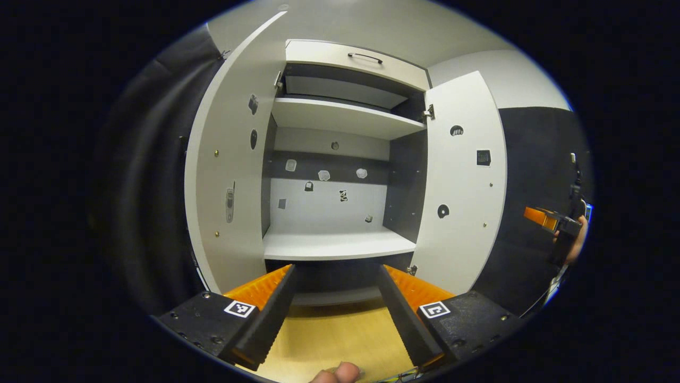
[INFO] straight-line distance the surface at (326, 132) to the surface at (240, 232): 0.533 meters
[INFO] camera proximity the surface at (432, 152) vs the surface at (297, 198): the surface at (432, 152)
[INFO] lens-to-surface at (326, 132) distance: 0.620 meters
[INFO] point-to-point distance the surface at (464, 219)–the surface at (377, 173): 0.431 meters
[INFO] the surface at (464, 219) z distance from camera: 0.312 meters
[INFO] distance the surface at (297, 198) to the surface at (432, 152): 0.490 meters
[INFO] which farther the surface at (377, 173) or the surface at (240, 232): the surface at (377, 173)
[INFO] the surface at (242, 220) camera range: 0.233 meters
